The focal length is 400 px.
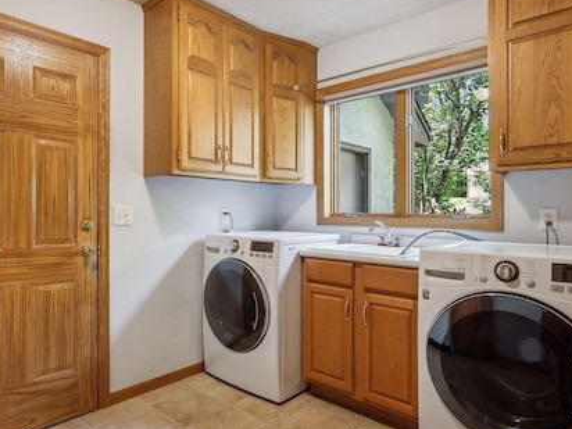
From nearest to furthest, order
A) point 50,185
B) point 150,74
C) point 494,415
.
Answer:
point 494,415 < point 50,185 < point 150,74

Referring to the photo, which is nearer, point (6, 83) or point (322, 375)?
point (6, 83)

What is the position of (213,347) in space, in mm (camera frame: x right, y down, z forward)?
(-486, 874, 2625)

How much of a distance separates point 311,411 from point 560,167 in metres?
1.70

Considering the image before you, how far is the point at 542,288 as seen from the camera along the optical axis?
1.46m

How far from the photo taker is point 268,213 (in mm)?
3250

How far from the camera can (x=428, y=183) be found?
265cm

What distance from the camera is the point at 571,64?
1770 mm

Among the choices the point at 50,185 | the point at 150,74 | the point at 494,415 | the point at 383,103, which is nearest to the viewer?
the point at 494,415

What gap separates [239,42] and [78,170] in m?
1.28

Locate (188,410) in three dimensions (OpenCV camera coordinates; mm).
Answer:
(-548, 1082, 2207)

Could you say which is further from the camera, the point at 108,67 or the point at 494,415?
the point at 108,67

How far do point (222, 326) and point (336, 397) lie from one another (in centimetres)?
79

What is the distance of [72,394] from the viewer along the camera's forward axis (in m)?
2.05

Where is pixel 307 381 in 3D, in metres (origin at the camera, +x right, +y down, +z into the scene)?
(0.12, 0.99, 2.42)

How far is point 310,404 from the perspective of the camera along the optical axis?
7.62 feet

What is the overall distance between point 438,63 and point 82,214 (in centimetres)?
218

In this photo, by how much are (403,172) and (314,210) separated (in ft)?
2.33

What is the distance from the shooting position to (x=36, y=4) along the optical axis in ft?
6.18

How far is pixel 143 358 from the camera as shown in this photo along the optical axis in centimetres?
238

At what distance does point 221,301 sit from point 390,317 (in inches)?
41.7

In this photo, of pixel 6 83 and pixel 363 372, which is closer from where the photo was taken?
pixel 6 83

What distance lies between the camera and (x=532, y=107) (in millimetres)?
1841
